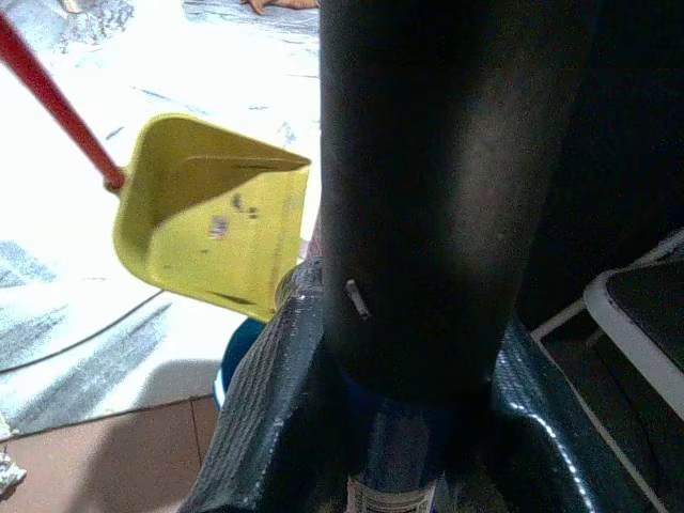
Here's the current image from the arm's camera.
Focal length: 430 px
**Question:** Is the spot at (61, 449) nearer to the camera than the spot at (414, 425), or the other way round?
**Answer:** the spot at (414, 425)

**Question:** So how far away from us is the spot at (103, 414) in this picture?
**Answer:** around 30.3in

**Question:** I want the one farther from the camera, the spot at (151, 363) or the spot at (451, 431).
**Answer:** the spot at (151, 363)

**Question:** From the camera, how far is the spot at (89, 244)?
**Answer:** around 38.6in

